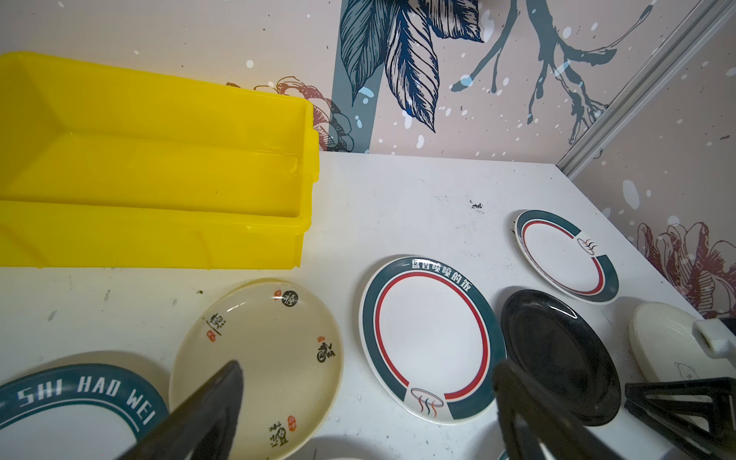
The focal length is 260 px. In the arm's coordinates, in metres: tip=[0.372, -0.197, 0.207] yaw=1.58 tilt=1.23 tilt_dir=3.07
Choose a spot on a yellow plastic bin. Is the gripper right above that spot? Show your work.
Yellow plastic bin: at (154, 170)
Going straight down, the gripper lands at: (313, 441)
Offset right in the image: about -0.262 m
Offset up in the image: about 0.279 m
Image right, in the arm's axes = (cos(yaw), sin(yaw)) = (cos(1.58), sin(1.58)) = (-0.009, 1.000)
Image up, in the arm's axes = (-sin(yaw), cos(yaw)) = (-1.000, -0.009)
Move = offset right * image right + offset up * image up = -0.262 * (-0.009, 1.000) + 0.279 * (-1.000, -0.009) = (-0.277, -0.265) m
Goal = tip + move = (0.372, -0.197) + (-0.277, -0.265) = (0.095, -0.462) m
Length of the move = sqrt((-0.277)^2 + (-0.265)^2) = 0.383 m
Lined up (within 0.02 m)? 0.383 >= 0.02, so no
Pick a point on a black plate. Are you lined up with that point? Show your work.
Black plate: at (556, 347)
Going straight down, the gripper lands at: (313, 441)
Offset right in the image: about 0.308 m
Offset up in the image: about 0.097 m
Image right, in the arm's axes = (cos(yaw), sin(yaw)) = (cos(1.58), sin(1.58)) = (-0.009, 1.000)
Image up, in the arm's axes = (-sin(yaw), cos(yaw)) = (-1.000, -0.009)
Move = offset right * image right + offset up * image up = 0.308 * (-0.009, 1.000) + 0.097 * (-1.000, -0.009) = (-0.100, 0.307) m
Goal = tip + move = (0.372, -0.197) + (-0.100, 0.307) = (0.272, 0.110) m
Length of the move = sqrt((-0.100)^2 + 0.307^2) = 0.323 m
Lined up (within 0.02 m)? 0.323 >= 0.02, so no
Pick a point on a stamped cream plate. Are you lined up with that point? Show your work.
Stamped cream plate: at (272, 328)
Going straight down, the gripper lands at: (313, 441)
Offset right in the image: about -0.056 m
Offset up in the image: about 0.089 m
Image right, in the arm's axes = (cos(yaw), sin(yaw)) = (cos(1.58), sin(1.58)) = (-0.009, 1.000)
Image up, in the arm's axes = (-sin(yaw), cos(yaw)) = (-1.000, -0.009)
Move = offset right * image right + offset up * image up = -0.056 * (-0.009, 1.000) + 0.089 * (-1.000, -0.009) = (-0.088, -0.057) m
Goal = tip + move = (0.372, -0.197) + (-0.088, -0.057) = (0.284, -0.254) m
Length of the move = sqrt((-0.088)^2 + (-0.057)^2) = 0.105 m
Lined up (within 0.02 m)? 0.105 >= 0.02, so no
